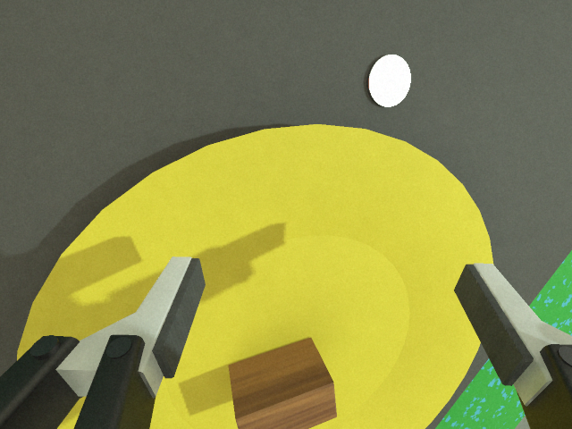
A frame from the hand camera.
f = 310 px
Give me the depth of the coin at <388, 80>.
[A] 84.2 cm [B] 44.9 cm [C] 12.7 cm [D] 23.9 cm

[C]

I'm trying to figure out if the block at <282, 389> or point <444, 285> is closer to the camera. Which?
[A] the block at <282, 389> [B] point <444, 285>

[A]

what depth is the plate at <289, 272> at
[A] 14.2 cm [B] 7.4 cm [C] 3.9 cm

[A]

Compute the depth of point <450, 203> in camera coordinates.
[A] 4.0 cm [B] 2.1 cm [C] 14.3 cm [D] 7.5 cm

[C]

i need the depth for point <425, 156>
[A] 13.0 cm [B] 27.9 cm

[A]

